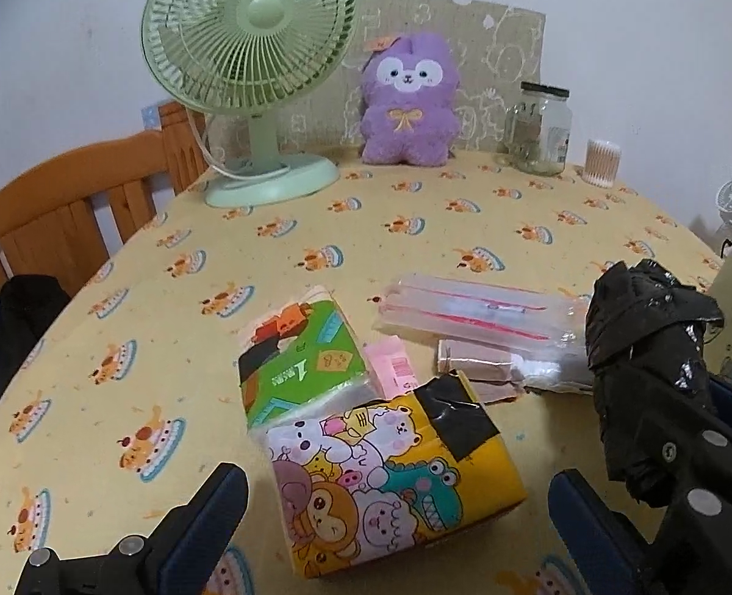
Checking: how far is pixel x=449, y=282 from my camera right now, in m? Answer in JSON.
Answer: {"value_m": 0.193}
does the camera sit more than 0.06 meters from the tissue pack at x=392, y=484
Answer in JSON.
Answer: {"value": true}
Guess how far pixel x=373, y=80 is from the lens. Measure in m. Answer in JSON.
Answer: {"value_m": 0.484}
